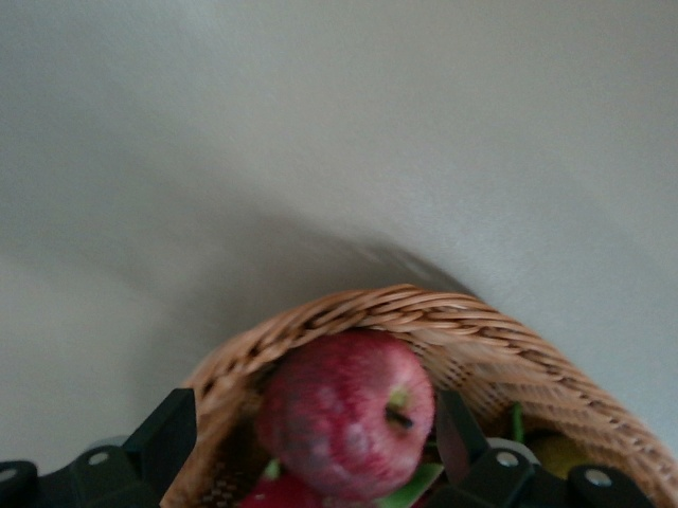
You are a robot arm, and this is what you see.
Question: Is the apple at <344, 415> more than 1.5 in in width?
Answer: yep

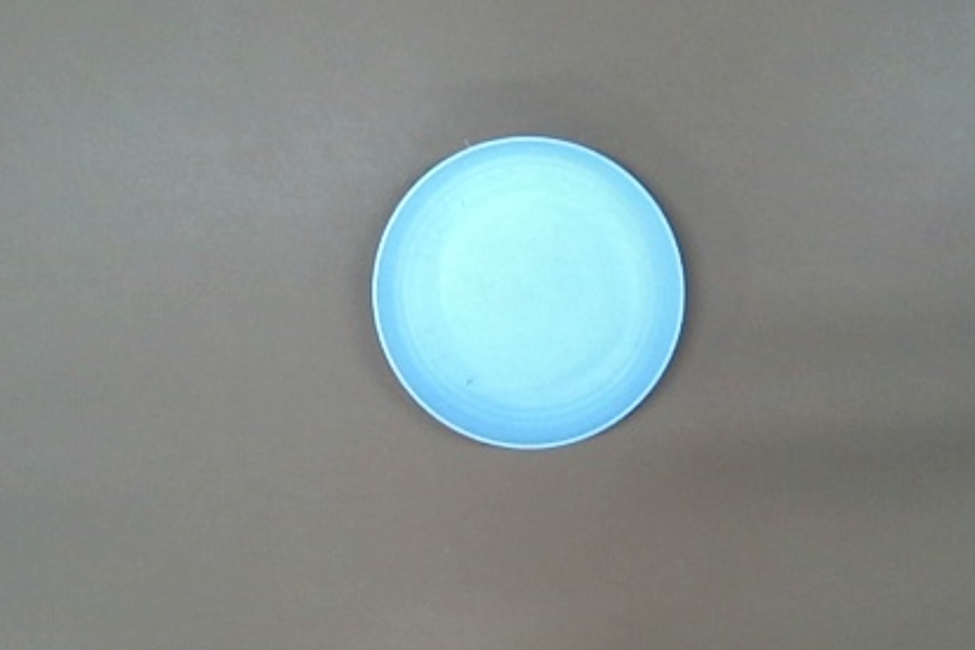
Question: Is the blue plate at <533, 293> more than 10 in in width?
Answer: nope

